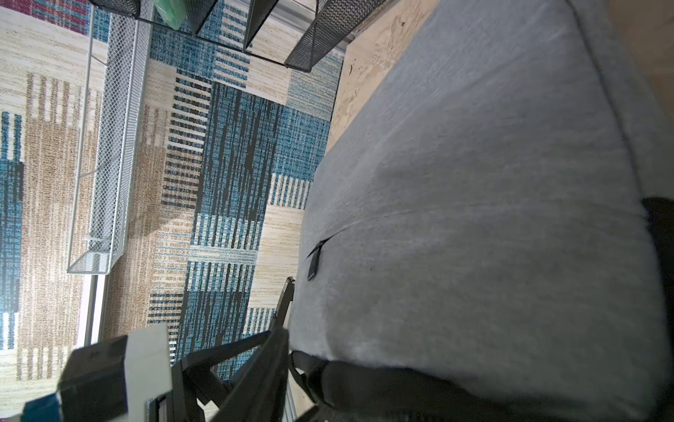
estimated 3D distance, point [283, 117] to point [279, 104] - 2.7 cm
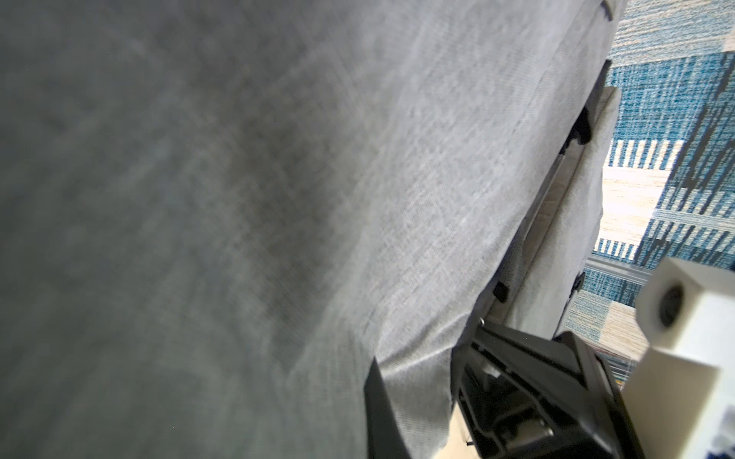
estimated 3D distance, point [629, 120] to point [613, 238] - 33.9 cm
